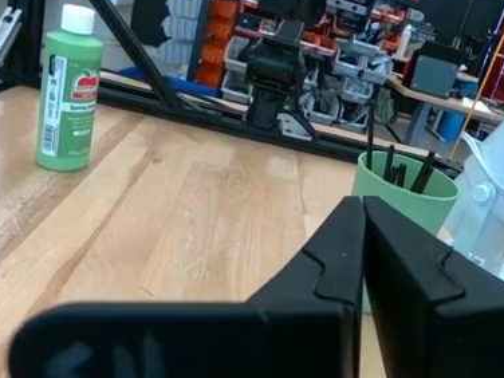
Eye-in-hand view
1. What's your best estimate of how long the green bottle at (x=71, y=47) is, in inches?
About 6.4 in
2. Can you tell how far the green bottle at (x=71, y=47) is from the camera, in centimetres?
About 39.0 cm
